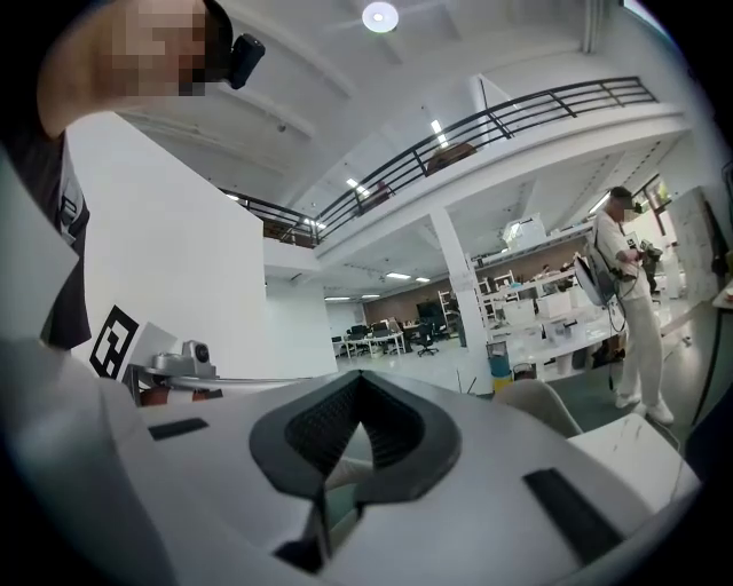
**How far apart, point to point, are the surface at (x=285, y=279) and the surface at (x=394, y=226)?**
303.0 cm

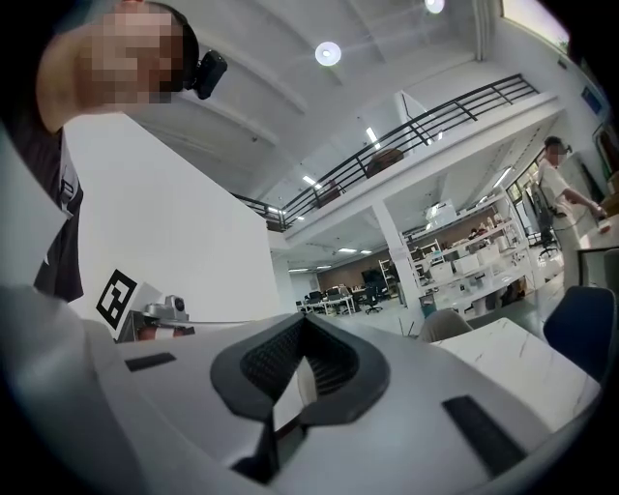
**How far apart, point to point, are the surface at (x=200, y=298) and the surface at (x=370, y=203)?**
268.2 cm

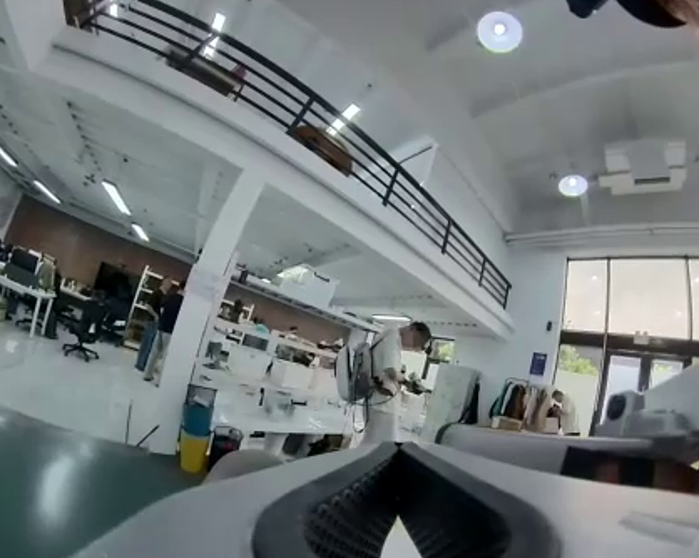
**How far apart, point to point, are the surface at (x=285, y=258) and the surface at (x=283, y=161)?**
254.9 cm

